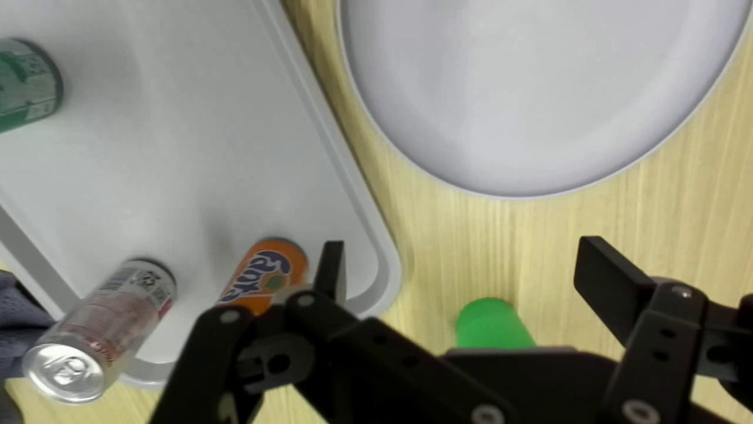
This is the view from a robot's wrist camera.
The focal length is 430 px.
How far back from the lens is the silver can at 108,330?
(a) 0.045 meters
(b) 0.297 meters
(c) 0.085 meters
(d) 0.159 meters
b

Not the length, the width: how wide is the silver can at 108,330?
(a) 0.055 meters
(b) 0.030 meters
a

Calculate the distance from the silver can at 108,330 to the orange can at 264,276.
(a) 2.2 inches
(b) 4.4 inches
b

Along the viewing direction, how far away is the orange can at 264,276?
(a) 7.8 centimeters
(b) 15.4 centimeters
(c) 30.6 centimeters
c

